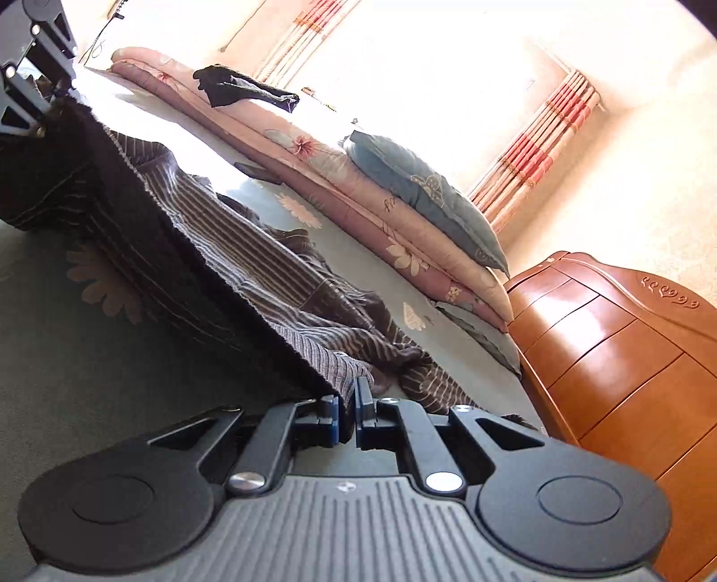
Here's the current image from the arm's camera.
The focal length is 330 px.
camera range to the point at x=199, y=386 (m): 0.24
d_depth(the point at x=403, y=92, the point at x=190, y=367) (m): 2.04
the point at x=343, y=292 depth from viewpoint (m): 0.56
